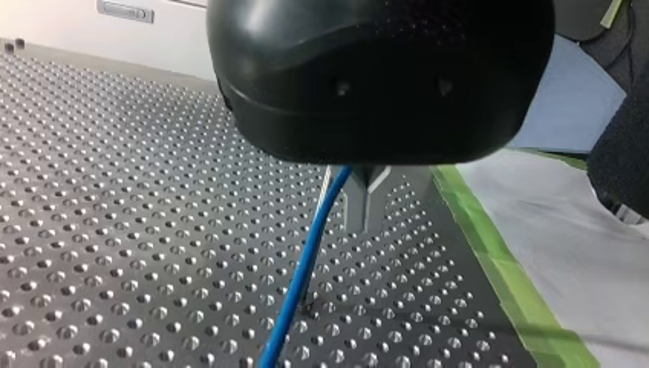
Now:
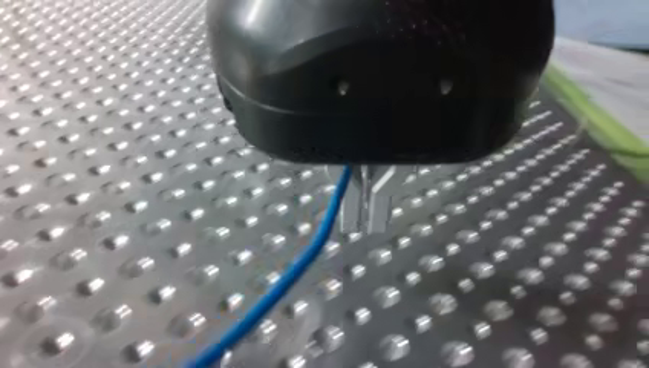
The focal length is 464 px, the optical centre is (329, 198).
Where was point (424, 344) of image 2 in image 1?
out of view
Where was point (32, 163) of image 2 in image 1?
out of view
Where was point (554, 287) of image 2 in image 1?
out of view
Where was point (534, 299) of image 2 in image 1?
out of view
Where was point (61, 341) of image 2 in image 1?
out of view
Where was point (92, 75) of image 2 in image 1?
out of view
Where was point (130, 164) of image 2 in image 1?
out of view
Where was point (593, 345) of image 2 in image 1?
out of view
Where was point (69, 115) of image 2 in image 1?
out of view
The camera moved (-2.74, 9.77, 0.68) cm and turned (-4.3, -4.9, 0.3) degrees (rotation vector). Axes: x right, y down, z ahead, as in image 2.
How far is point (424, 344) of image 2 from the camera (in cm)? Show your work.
Same point in image 1: out of view, so can't triangulate
Depth by eye: about 14.1 cm
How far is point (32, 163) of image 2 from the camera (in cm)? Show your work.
Same point in image 1: out of view, so can't triangulate
Depth by eye: about 17.7 cm
